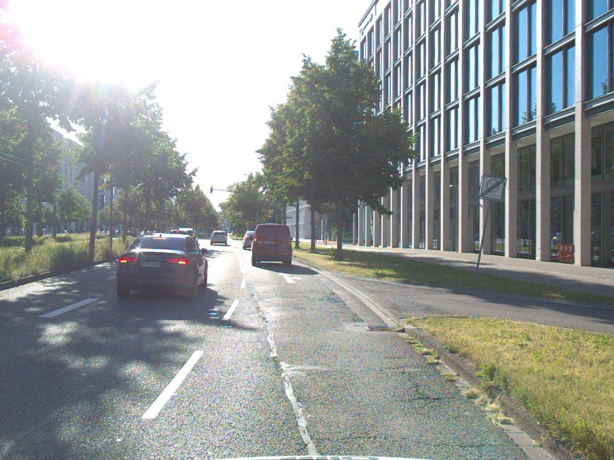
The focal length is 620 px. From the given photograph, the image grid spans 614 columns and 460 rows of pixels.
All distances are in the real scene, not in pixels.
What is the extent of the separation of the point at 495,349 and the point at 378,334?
2585mm

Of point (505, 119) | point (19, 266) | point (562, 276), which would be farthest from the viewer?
point (505, 119)

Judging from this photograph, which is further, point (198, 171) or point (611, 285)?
point (198, 171)

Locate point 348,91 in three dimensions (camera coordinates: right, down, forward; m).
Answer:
(1.96, -6.24, 29.16)

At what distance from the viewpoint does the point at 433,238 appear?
51.7m

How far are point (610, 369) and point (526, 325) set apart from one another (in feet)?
10.3

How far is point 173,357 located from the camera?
25.1ft

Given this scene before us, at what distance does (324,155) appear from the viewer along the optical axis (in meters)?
29.3

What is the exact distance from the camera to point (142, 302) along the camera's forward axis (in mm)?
13123

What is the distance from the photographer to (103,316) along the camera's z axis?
10.7 m

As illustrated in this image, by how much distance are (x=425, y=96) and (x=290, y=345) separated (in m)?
46.3

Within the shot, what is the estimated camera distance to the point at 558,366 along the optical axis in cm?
629

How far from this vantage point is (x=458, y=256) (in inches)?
1473

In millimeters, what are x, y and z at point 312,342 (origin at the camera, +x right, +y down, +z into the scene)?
(82, 1512, 8707)

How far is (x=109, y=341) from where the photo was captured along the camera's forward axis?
8.48m

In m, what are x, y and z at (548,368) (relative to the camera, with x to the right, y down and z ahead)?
(2.43, 1.33, 6.28)

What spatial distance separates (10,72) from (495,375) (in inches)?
752

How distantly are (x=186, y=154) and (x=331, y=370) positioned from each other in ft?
182

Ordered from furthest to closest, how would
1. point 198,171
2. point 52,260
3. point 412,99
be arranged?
point 198,171, point 412,99, point 52,260

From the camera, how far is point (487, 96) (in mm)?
40496

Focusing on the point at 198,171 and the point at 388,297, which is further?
the point at 198,171

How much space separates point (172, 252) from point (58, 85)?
32.1 feet

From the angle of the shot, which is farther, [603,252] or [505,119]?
[505,119]
